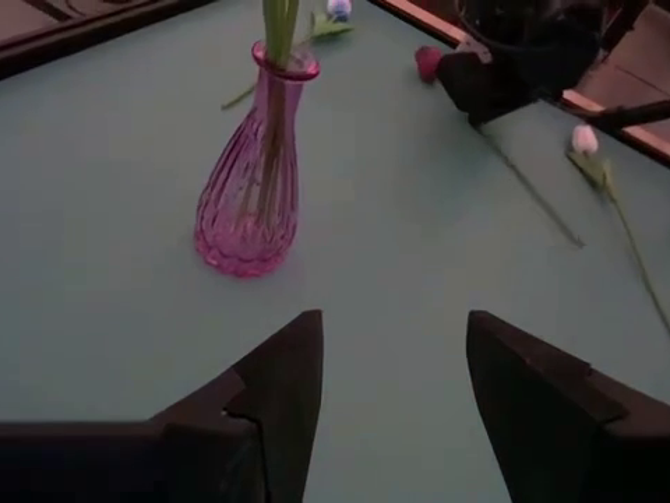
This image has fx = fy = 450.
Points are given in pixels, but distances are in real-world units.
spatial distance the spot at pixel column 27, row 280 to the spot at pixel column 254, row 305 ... 13 centimetres
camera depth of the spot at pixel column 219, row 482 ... 5 centimetres
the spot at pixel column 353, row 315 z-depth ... 32 centimetres
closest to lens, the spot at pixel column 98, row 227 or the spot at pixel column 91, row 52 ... the spot at pixel column 98, row 227
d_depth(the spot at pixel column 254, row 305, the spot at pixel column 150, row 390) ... 5 centimetres
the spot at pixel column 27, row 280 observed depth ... 27 centimetres
